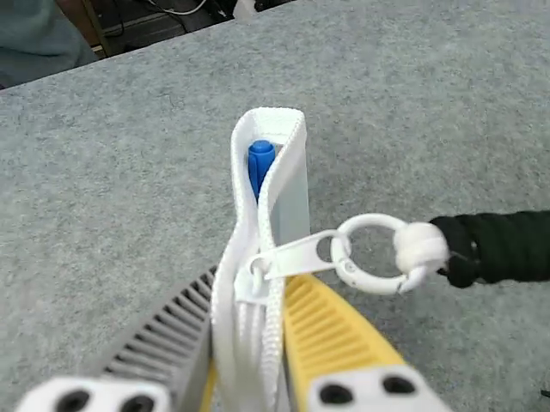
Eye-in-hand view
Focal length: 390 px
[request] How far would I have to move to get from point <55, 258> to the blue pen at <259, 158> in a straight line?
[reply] 0.251 m
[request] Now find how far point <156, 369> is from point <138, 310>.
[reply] 0.248 m
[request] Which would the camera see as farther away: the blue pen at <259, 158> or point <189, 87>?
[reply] point <189, 87>
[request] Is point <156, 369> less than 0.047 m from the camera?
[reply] no
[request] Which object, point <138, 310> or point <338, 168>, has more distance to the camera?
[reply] point <338, 168>
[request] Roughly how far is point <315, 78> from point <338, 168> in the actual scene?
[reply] 0.114 m
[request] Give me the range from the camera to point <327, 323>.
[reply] 0.096 m
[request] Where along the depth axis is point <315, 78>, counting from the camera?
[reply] 0.425 m
